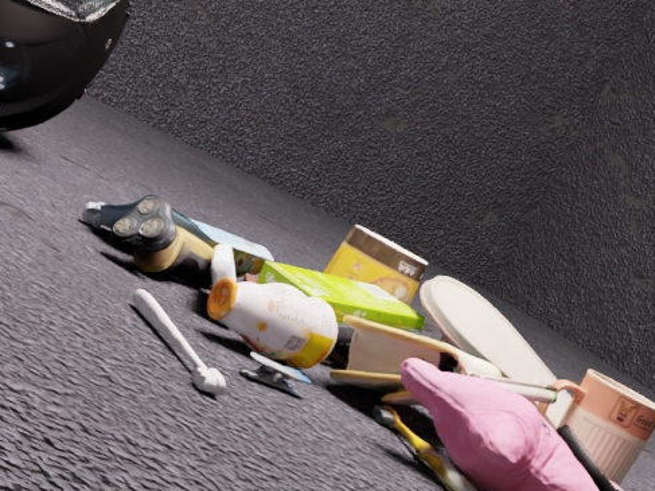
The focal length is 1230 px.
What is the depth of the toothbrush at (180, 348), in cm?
86.8
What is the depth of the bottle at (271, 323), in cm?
100.3
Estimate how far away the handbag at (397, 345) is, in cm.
106.0
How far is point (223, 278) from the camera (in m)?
1.091
